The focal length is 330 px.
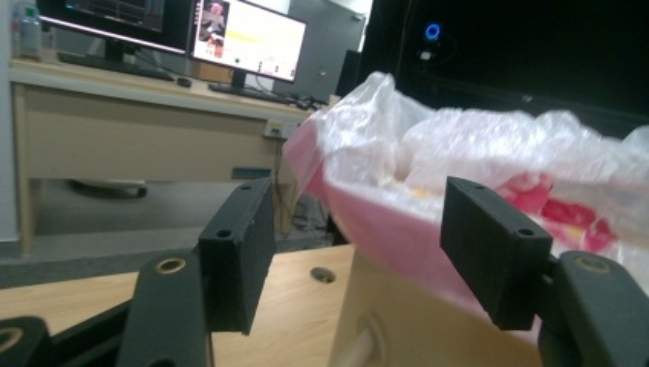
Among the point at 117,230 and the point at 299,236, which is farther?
the point at 299,236

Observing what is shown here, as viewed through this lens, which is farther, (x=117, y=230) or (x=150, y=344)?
(x=117, y=230)

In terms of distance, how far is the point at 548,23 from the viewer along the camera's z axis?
112.5 cm

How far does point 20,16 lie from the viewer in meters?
1.044

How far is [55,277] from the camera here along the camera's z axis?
46.67 inches

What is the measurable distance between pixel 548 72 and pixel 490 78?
0.701ft

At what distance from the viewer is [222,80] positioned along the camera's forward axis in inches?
78.01

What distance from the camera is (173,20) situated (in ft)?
5.077

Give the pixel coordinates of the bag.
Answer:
(429,153)

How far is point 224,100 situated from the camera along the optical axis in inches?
57.61

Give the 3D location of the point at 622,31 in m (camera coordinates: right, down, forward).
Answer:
(0.859, -0.441, 0.955)

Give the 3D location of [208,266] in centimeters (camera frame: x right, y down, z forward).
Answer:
(-2.5, 1.8, 7.2)

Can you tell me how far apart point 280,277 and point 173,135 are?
1051mm

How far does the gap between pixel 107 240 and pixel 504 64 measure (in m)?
1.789

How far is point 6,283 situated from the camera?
43.67 inches

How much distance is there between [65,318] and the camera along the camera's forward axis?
1.292 ft

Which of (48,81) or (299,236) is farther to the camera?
(299,236)

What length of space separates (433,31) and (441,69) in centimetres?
17.1
